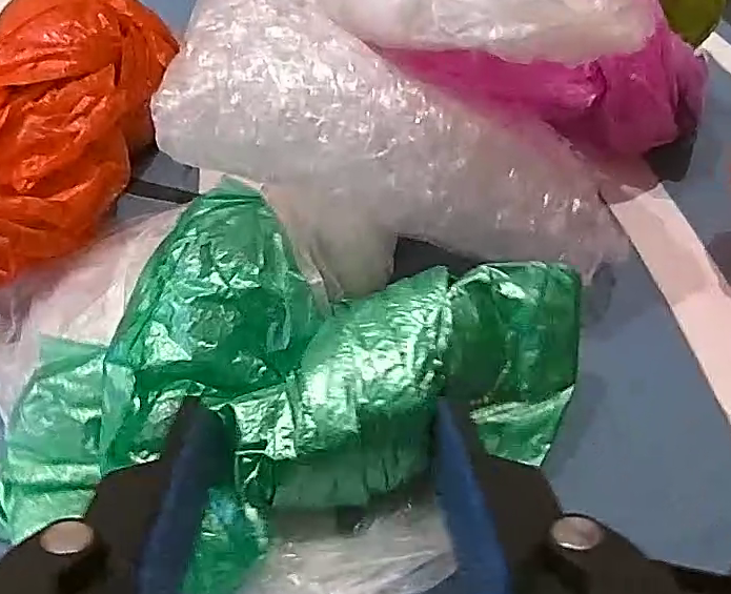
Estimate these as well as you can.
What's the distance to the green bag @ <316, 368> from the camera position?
approx. 11.2 cm
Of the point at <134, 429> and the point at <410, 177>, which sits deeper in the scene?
the point at <410, 177>
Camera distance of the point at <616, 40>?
approx. 13.6 cm
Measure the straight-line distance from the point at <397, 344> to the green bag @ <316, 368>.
approx. 1.5 cm
